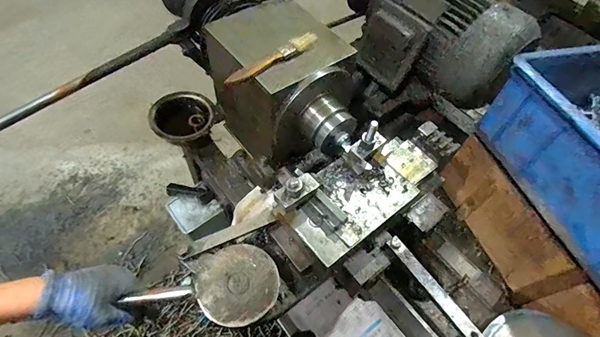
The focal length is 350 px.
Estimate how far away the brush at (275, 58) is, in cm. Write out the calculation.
Edges: (223, 82), (317, 35)
Real size across the view ~ 14.1 cm
Apparent size = sqrt((317 - 223)**2 + (82 - 35)**2) = 105 px
Distance from the camera = focal length * real size / apparent size = 350 * 14.1 / 105 = 47.0 cm
